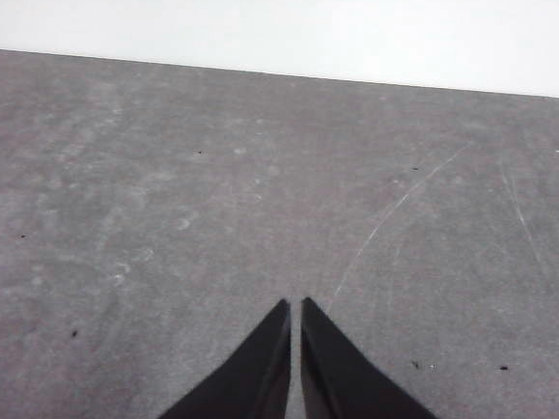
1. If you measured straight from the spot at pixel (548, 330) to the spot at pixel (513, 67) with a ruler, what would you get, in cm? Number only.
51.9
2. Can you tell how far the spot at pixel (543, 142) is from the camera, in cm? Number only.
54.4
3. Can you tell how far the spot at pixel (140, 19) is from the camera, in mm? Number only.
661
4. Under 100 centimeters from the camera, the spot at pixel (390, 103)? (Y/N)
Y
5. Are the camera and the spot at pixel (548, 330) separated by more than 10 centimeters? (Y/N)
Y
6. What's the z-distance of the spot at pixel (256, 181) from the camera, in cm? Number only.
41.2
